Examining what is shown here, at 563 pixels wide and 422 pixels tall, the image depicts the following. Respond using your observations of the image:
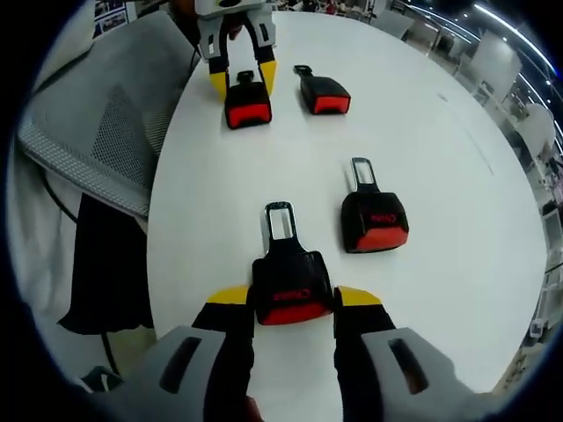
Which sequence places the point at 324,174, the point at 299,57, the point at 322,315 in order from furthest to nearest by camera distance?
the point at 299,57 → the point at 324,174 → the point at 322,315

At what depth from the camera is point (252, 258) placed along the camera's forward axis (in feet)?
0.477

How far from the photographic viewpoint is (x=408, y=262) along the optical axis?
5.92 inches

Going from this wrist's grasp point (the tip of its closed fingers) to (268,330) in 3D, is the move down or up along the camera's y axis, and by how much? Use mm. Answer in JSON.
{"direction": "down", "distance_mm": 29}

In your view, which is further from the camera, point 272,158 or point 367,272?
point 272,158

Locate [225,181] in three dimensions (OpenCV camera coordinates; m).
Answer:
(-0.058, -0.029, 0.174)

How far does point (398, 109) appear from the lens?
0.267m

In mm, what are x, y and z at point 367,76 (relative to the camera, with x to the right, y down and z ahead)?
(178, -294, 300)

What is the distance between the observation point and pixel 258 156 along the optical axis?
0.621 feet

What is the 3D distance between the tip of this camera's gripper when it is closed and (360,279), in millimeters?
62

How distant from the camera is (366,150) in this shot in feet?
0.678

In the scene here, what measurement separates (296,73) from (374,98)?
151mm

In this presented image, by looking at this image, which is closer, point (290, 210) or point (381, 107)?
point (290, 210)

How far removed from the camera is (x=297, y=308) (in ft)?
0.365

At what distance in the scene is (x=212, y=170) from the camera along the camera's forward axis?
7.06 inches

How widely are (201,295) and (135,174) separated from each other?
6.30 inches

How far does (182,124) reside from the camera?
8.25 inches

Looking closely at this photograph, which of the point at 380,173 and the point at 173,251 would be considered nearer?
the point at 173,251

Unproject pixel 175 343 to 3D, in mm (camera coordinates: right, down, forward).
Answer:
(-41, 50, 48)

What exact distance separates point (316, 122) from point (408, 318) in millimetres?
248

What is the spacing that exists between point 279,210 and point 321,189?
49mm

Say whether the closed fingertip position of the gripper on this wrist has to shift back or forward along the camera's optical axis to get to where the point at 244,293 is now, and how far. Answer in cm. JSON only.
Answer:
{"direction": "back", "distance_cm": 3.0}

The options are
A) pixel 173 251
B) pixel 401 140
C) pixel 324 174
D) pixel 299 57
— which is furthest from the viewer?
pixel 299 57

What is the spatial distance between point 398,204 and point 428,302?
0.365 ft

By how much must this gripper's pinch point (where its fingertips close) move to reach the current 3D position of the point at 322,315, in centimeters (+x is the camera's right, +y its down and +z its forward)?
(2.1, 1.0, -1.2)

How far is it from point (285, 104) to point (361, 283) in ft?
0.792

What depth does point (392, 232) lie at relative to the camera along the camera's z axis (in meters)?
0.134
